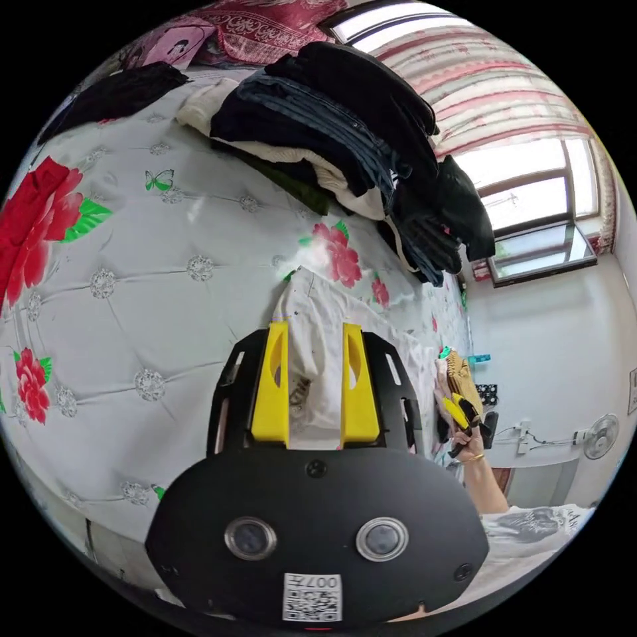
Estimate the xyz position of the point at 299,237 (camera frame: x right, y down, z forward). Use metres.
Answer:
(-0.043, -0.177, 0.357)

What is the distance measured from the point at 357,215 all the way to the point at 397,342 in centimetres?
41.8

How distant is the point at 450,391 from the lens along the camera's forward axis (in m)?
0.722

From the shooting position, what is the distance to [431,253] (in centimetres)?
64.7

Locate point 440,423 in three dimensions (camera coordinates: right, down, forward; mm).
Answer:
(618, 513, 769)

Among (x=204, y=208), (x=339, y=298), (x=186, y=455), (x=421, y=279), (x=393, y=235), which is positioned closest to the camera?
(x=186, y=455)

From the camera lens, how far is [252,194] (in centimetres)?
29.5

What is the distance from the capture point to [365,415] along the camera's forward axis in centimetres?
6.9

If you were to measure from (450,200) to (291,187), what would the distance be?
0.489 meters

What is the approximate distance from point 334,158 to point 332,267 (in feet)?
0.803

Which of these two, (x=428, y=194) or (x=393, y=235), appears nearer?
(x=428, y=194)

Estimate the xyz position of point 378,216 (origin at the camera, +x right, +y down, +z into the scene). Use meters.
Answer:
(0.197, -0.366, 0.560)

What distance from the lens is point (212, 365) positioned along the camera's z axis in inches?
8.60

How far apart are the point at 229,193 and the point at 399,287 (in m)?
0.594

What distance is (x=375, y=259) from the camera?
0.555m

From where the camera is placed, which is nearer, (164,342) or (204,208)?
(164,342)

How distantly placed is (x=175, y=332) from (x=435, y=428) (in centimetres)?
106.4

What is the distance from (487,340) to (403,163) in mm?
2493

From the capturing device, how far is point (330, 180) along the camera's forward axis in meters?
0.354

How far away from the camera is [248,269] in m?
0.275

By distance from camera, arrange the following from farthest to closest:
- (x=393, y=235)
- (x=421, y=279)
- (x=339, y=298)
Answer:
1. (x=421, y=279)
2. (x=393, y=235)
3. (x=339, y=298)

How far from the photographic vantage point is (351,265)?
457 mm

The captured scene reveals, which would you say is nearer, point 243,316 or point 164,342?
point 164,342
